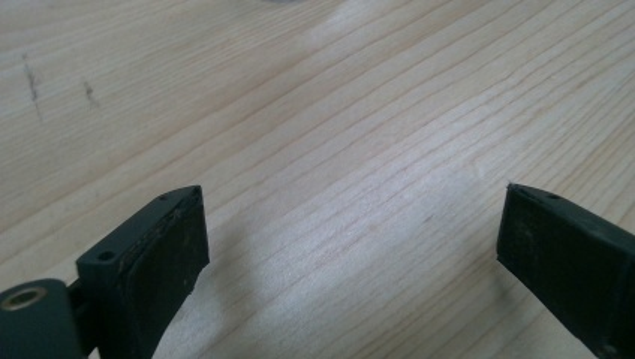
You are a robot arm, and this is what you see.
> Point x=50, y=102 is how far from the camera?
It's roughly 13.6 cm from the lens.
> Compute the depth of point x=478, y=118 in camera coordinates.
Looks like 12.2 cm.
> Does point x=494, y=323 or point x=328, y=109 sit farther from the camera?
It's point x=328, y=109.
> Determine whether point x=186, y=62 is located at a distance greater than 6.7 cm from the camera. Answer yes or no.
Yes
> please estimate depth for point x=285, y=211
Point x=285, y=211 sits about 11.2 cm away.
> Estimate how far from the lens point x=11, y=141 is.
I'd say 12.9 cm.
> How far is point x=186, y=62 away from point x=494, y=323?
They're about 15.1 cm apart.
